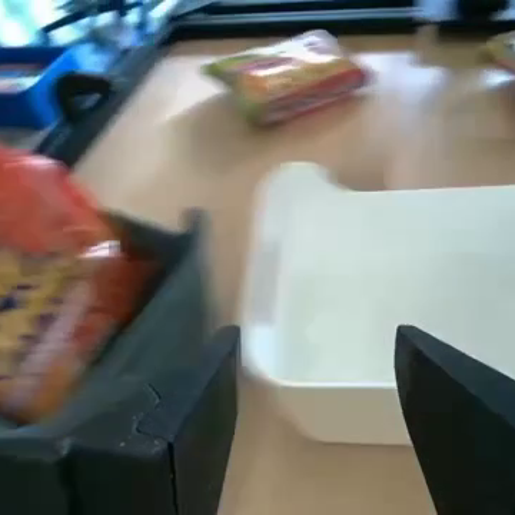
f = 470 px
If the photo were rotated a quarter turn counterclockwise, would the white tray located at (512, 266) end up nearer the top or bottom?
top
If the white tray located at (512, 266) were slid sideways to the farther side edge of the photo, which edge would it reach, left or right?
left
